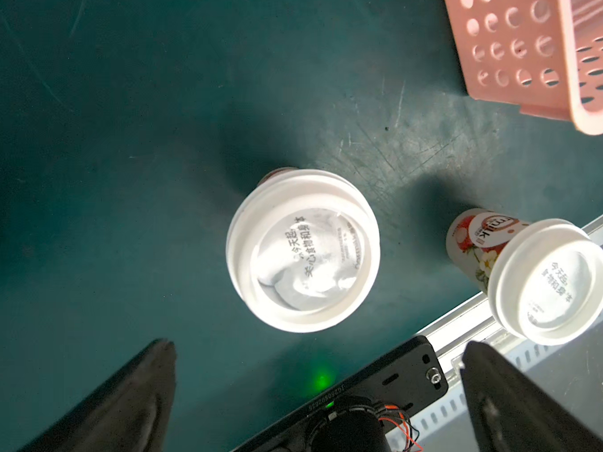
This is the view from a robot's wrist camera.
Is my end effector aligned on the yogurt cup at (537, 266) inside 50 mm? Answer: nope
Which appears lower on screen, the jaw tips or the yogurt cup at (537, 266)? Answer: the jaw tips
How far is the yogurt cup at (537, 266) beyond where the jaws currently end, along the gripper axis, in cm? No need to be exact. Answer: 6 cm
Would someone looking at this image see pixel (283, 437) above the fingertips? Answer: nope
